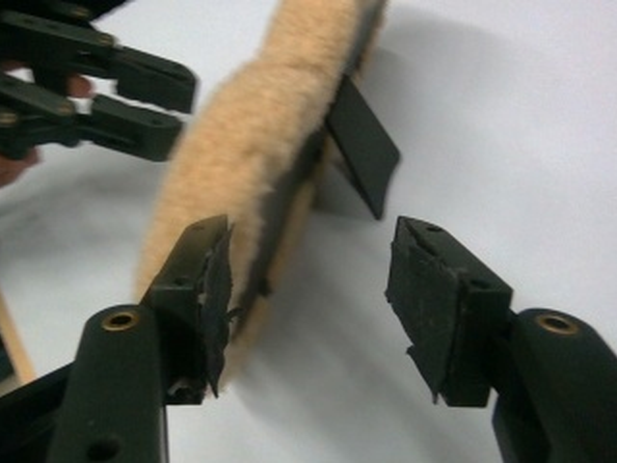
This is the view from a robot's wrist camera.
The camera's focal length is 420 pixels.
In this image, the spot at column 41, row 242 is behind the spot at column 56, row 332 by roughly 3.9 cm.
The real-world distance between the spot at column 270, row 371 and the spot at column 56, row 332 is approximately 12.7 cm.
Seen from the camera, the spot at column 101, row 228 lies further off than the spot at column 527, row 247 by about 4.3 cm.
